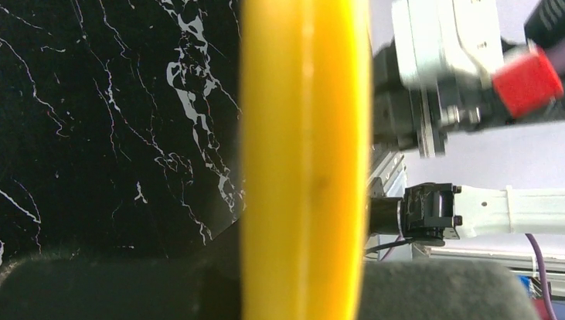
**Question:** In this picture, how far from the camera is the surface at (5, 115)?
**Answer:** 0.170 m

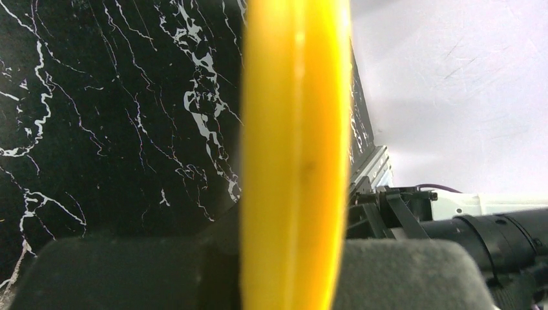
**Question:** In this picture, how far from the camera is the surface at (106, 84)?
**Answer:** 0.214 m

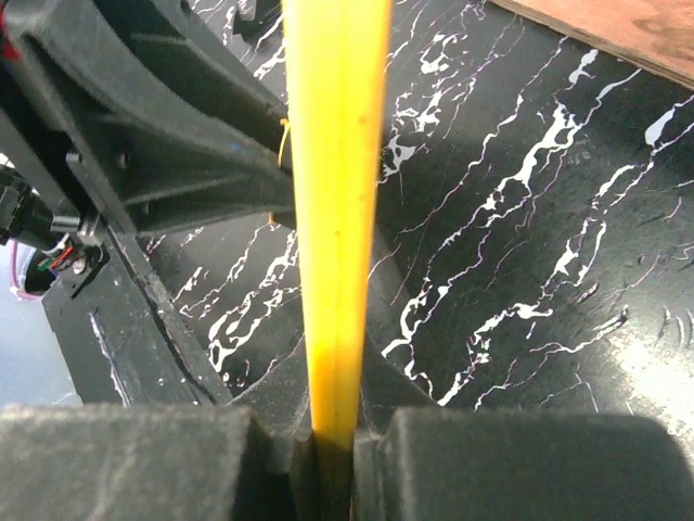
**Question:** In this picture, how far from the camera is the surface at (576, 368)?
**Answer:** 0.269 m

